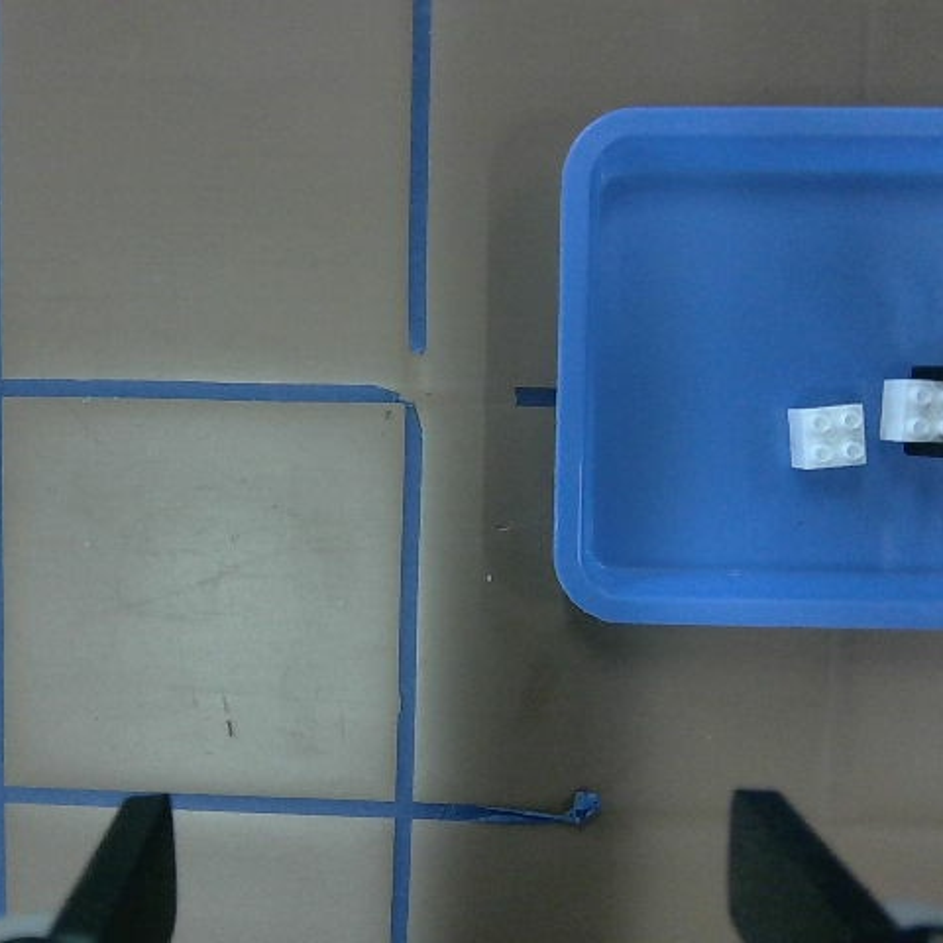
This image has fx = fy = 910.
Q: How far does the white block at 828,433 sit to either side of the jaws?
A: Looks like 8.6in to the right.
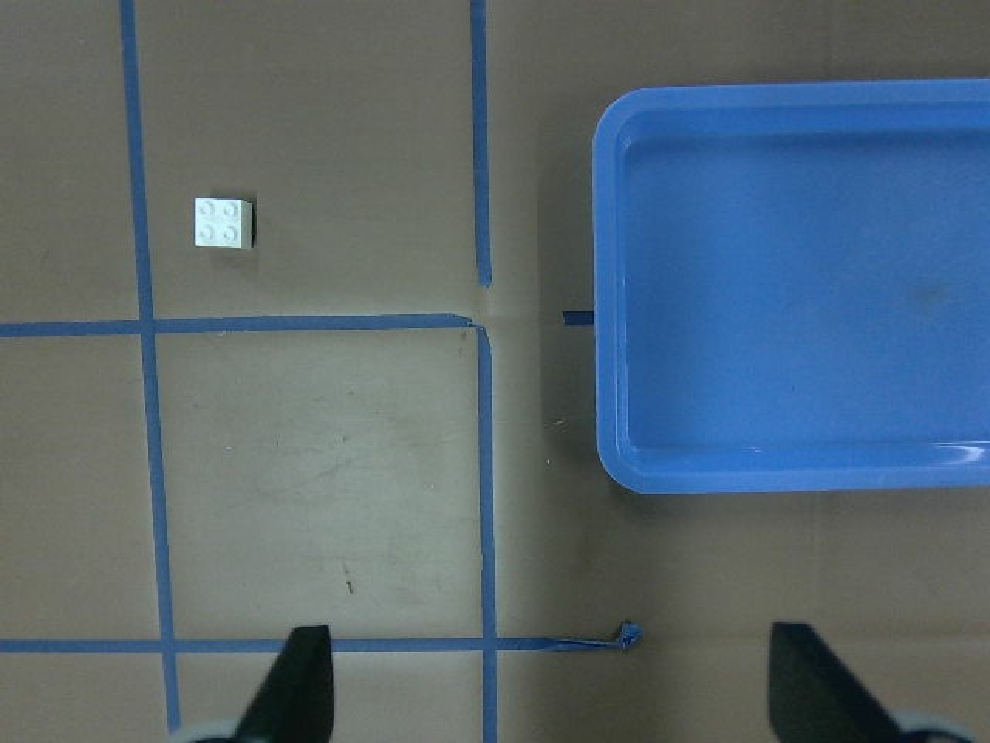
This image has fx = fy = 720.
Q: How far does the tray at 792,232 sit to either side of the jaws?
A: Looks like 7.4in to the right.
